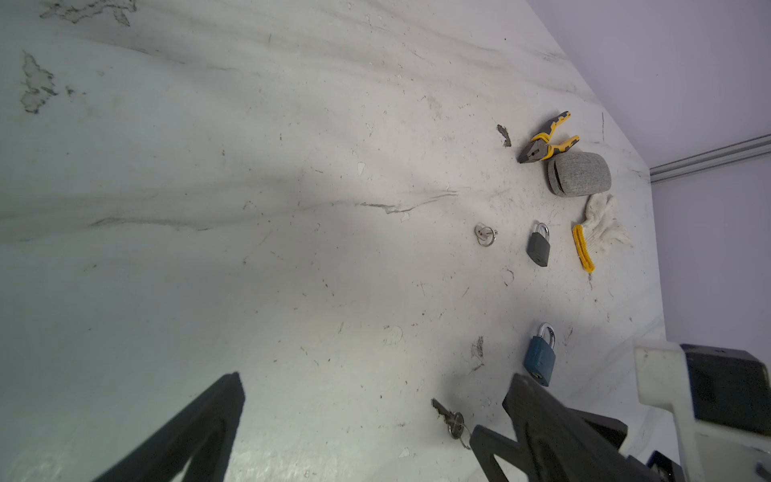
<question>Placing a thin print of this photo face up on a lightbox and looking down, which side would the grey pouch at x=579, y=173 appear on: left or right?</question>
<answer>Right</answer>
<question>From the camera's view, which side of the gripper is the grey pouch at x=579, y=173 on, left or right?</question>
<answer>Right</answer>
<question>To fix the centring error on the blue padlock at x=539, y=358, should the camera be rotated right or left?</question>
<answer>Right</answer>
